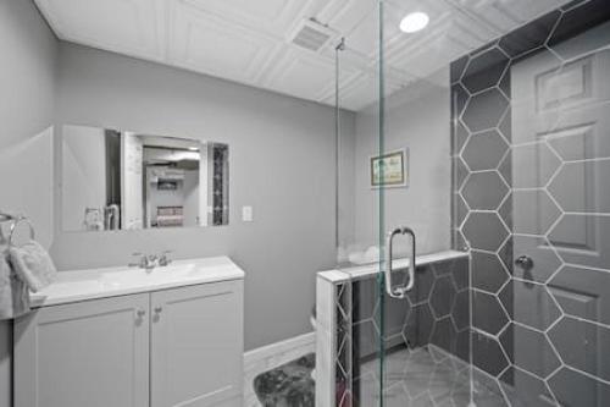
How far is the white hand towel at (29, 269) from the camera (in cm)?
99.7
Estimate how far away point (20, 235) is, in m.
0.99
